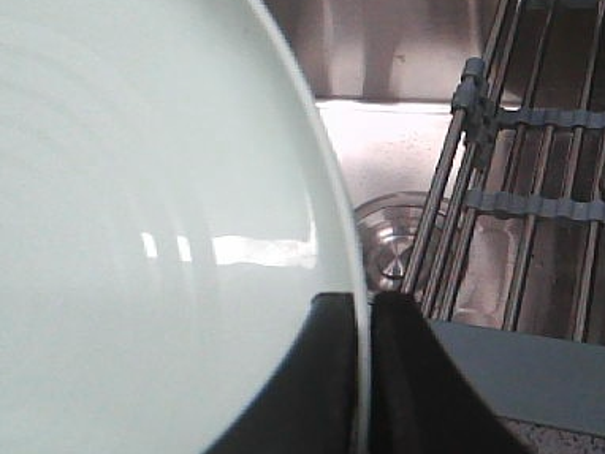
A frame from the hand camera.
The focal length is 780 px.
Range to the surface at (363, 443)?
10.8 centimeters

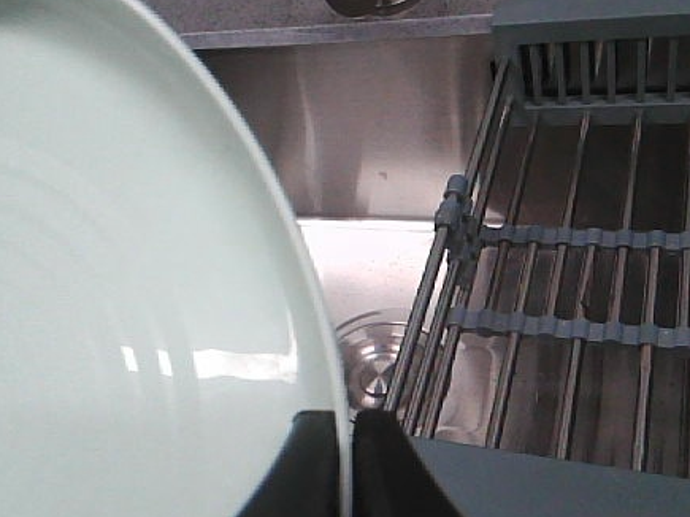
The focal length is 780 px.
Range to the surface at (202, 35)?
66.7 centimeters

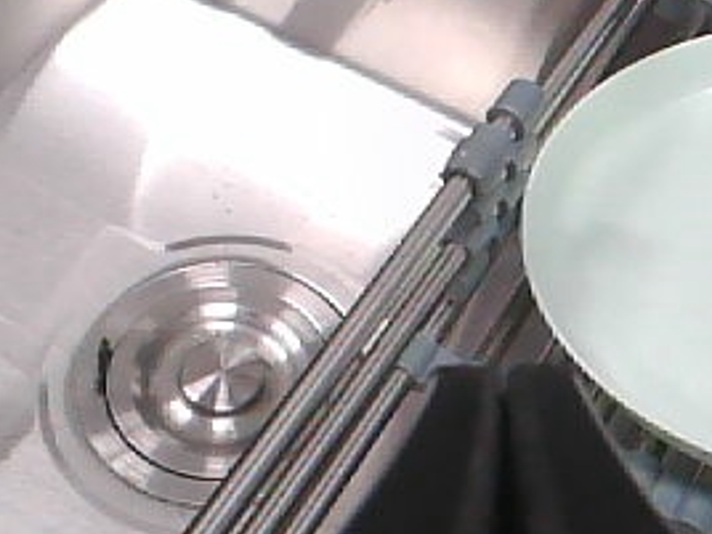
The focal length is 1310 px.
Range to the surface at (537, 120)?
36.3 centimeters

